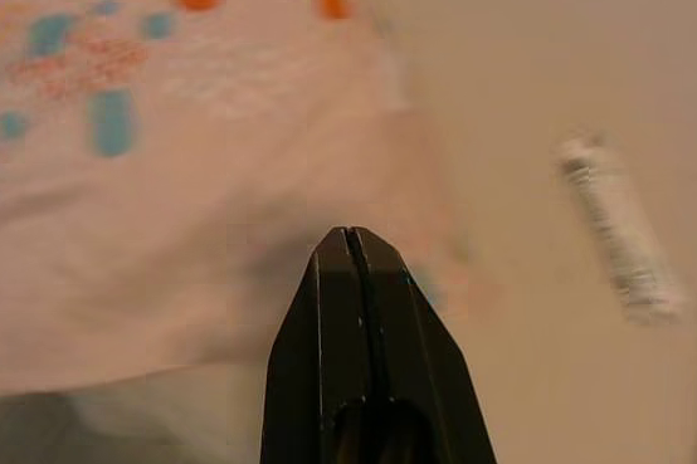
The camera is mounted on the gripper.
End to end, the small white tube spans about 6.0 inches.
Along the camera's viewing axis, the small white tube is 15.2 inches out.
